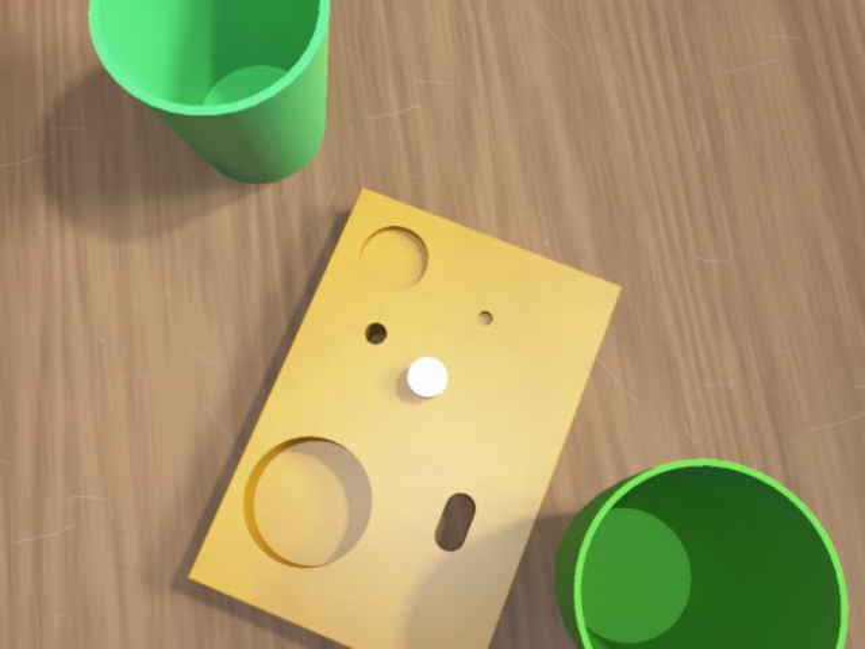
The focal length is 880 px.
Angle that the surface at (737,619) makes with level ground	83 degrees
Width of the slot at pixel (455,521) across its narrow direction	0.01 m
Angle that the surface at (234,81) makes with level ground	1 degree
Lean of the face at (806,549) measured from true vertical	1 degree
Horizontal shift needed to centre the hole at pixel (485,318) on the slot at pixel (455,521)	0.08 m
